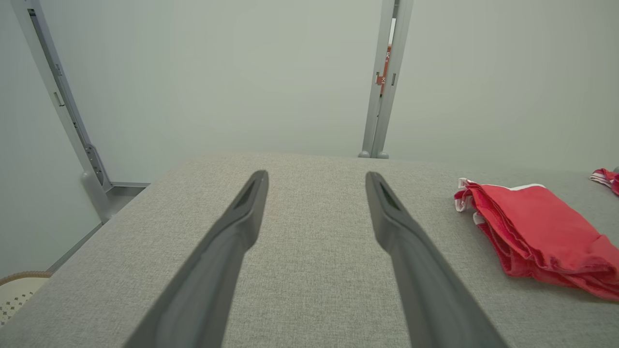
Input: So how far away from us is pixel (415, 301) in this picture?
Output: 6.1 centimetres
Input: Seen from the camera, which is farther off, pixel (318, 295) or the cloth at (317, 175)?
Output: the cloth at (317, 175)
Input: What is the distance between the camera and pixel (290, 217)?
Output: 31.8 centimetres
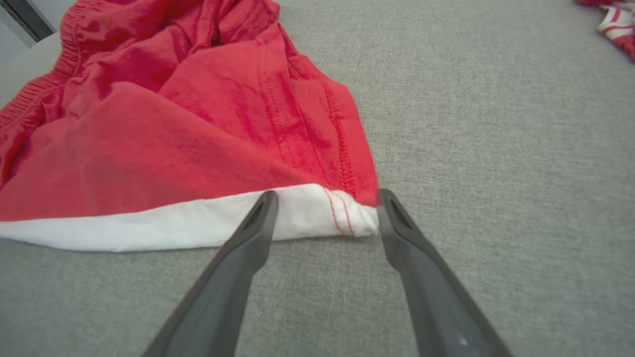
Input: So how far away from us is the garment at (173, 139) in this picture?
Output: 11.6 centimetres
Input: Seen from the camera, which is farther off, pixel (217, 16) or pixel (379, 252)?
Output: pixel (217, 16)
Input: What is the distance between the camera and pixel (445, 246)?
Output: 10.2 centimetres
